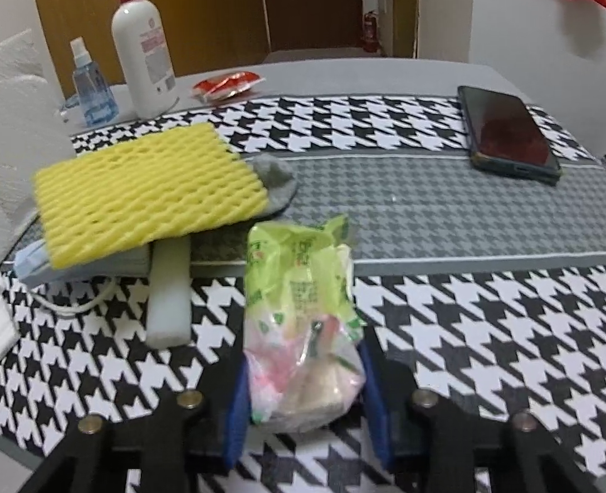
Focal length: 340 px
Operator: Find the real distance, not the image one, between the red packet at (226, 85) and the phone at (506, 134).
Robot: 288 mm
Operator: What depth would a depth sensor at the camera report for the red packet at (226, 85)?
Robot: 343 mm
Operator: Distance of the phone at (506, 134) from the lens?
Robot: 239 mm
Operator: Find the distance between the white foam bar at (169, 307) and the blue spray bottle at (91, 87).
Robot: 384 mm
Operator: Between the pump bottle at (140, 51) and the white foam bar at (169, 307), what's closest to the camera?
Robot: the white foam bar
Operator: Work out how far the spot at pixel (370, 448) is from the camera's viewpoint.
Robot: 110 mm
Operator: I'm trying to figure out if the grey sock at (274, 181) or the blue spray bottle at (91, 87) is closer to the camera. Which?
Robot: the grey sock
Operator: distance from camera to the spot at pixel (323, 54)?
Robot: 3125 mm
